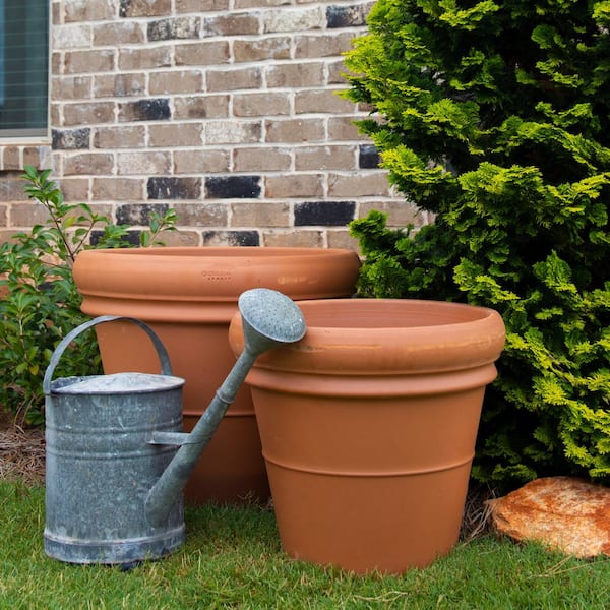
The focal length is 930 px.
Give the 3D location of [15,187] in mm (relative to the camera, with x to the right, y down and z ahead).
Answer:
(-1486, -603, 4773)

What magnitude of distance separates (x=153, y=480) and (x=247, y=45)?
94.0 inches

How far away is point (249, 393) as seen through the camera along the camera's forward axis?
2.92 meters

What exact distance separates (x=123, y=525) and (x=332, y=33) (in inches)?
97.3

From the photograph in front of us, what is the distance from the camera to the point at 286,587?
2295 millimetres

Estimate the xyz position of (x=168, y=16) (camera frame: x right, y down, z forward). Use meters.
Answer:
(-0.64, -1.36, 4.38)

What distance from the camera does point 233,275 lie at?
2.80 meters

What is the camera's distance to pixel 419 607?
2.18 m

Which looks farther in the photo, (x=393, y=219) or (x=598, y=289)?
(x=393, y=219)

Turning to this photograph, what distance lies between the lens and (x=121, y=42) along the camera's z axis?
448 cm

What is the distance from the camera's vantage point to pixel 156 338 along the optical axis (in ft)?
9.05

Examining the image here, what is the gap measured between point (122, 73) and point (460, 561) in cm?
301

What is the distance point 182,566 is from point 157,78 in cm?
267

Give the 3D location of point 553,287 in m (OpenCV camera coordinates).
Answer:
(0.71, -0.05, 2.64)

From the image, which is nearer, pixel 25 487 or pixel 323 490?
pixel 323 490

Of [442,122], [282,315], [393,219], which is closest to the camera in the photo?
[282,315]

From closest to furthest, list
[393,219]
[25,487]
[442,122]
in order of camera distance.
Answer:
[442,122] → [25,487] → [393,219]

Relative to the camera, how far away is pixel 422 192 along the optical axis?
2783 mm

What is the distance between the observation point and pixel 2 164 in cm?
480

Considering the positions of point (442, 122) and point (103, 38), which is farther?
point (103, 38)

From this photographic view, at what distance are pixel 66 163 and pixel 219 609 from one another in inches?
118

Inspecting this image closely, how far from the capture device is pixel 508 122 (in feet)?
8.92

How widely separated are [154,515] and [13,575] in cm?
39
